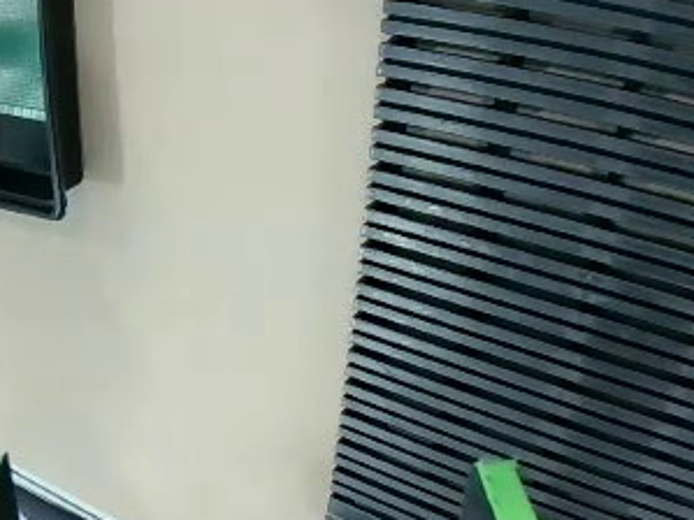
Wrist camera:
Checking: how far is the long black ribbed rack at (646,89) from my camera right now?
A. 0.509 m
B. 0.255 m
B.

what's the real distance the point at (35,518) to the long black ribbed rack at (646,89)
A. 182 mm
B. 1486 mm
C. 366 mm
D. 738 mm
D.

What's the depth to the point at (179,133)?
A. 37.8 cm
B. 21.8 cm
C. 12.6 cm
A.

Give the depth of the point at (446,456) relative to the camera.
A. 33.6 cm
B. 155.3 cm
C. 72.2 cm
A.

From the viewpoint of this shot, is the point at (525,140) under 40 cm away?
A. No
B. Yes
B.

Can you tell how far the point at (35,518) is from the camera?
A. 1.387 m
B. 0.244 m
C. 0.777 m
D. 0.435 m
C.

